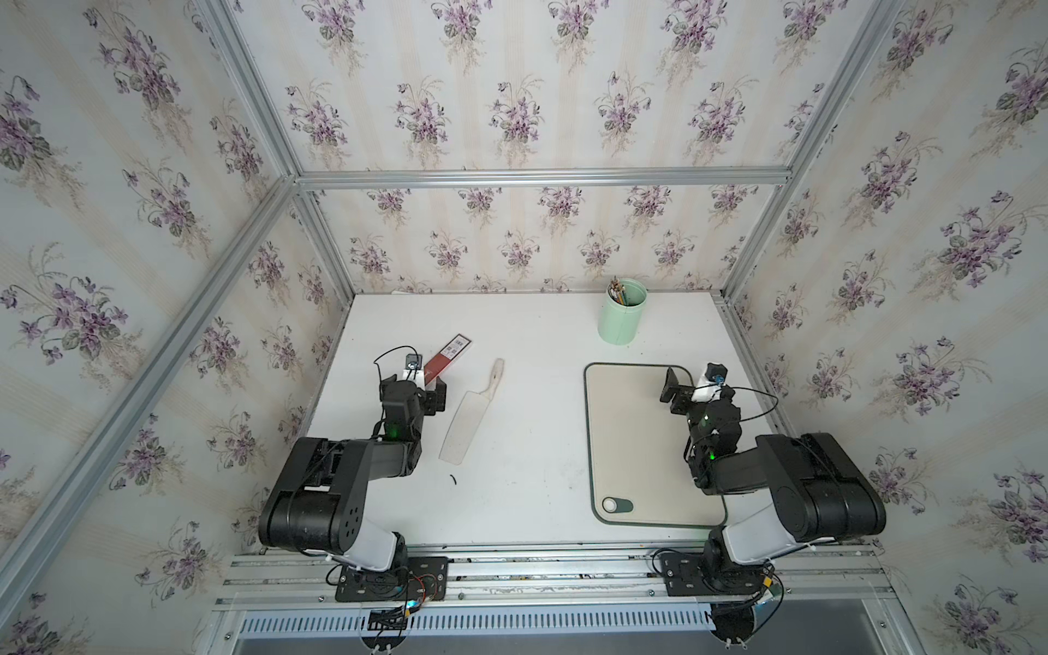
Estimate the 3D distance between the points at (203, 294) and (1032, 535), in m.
1.319
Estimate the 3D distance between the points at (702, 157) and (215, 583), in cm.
135.0
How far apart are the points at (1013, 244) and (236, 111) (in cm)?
133.7
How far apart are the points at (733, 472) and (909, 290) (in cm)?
48.5
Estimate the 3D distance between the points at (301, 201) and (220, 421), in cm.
54.0
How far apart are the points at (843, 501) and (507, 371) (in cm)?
72.4
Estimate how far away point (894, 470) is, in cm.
75.2
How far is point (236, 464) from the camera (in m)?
0.792
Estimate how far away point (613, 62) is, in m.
0.819
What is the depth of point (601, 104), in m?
0.875
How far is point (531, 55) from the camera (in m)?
0.807
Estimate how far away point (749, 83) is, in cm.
84.3
